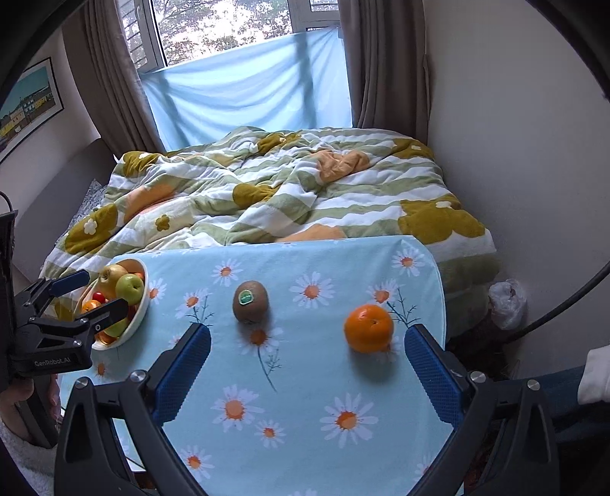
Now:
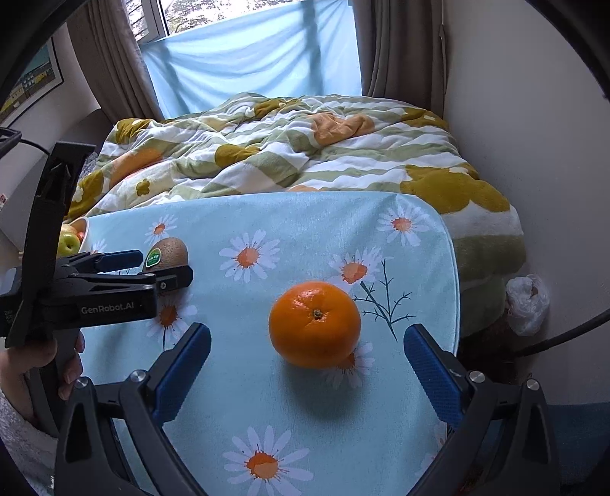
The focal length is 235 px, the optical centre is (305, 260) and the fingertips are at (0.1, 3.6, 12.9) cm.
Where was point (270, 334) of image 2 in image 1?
[346, 337]
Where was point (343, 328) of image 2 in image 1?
[387, 328]
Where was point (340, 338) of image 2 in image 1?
[387, 333]
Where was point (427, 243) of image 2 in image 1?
[424, 274]
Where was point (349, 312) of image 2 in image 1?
[389, 319]
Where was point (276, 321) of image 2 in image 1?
[351, 328]
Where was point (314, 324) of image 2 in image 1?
[374, 326]
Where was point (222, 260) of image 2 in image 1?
[293, 295]
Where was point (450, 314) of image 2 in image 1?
[440, 318]
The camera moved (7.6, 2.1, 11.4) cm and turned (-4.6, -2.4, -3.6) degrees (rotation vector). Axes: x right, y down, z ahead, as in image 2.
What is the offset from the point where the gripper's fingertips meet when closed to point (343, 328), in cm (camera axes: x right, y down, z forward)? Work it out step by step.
Same point in image 1: (387, 328)
Lens distortion: too large to triangulate
Depth by eye ≈ 13.1 cm
Right of the camera = (x − centre x) × depth ÷ focal length = (343 − 305) × 13.1 ÷ 235 = 2.1 cm
Down from the camera = (y − centre y) × depth ÷ focal length = (328 − 260) × 13.1 ÷ 235 = 3.8 cm
Offset = (right, down, depth) − fingertips = (2.1, 3.8, 13.1) − (0.1, 3.6, 12.9) = (2.0, 0.2, 0.2) cm
Between the fingers? maybe
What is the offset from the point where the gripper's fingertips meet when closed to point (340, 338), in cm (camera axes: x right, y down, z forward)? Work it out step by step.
Same point in image 1: (387, 333)
Lens distortion: too large to triangulate
Depth by eye ≈ 12.8 cm
Right of the camera ≈ 2.0 cm
Down from the camera ≈ 4.4 cm
Offset = (right, down, depth) − fingertips = (2.0, 4.4, 12.8) − (0.1, 3.6, 12.9) = (1.9, 0.8, -0.1) cm
Between the fingers? yes
